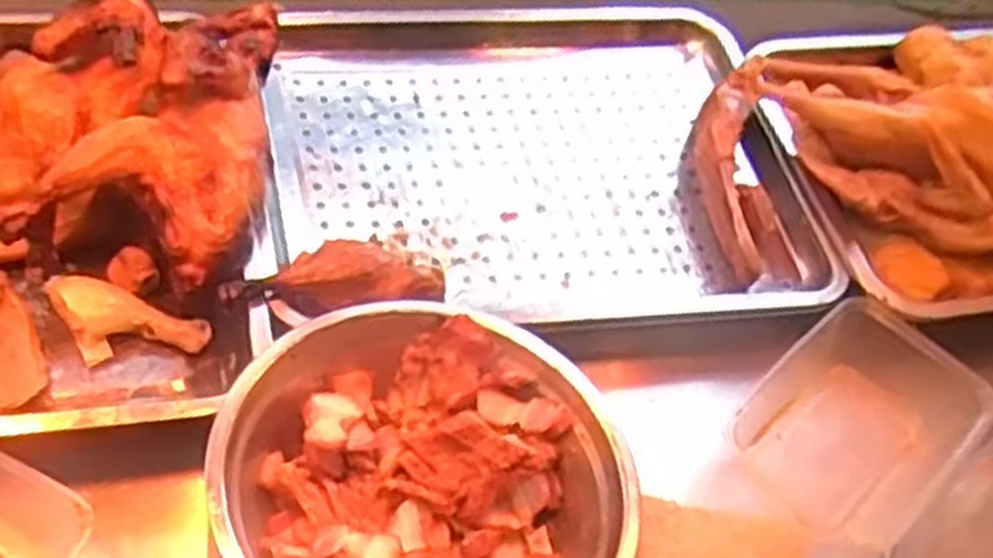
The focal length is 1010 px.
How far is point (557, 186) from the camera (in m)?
0.687
